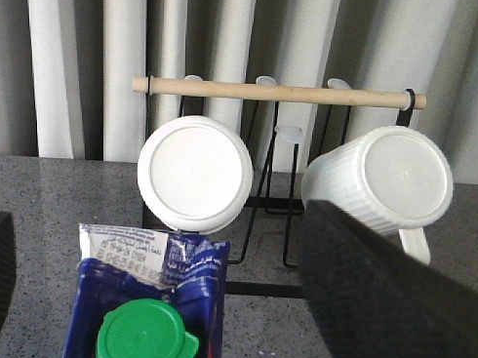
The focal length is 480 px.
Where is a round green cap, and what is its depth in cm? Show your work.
Pixel: (147, 338)
Opposite edges: (98, 334), (191, 334)
Apparent size = 191 - 98 = 93 px
True size ~ 3.4 cm
Depth = focal length * true size / apparent size = 480 * 3.4 / 93 = 17.5 cm
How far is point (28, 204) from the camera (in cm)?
54.9
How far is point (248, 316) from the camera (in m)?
0.421
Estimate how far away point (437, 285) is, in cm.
7.3
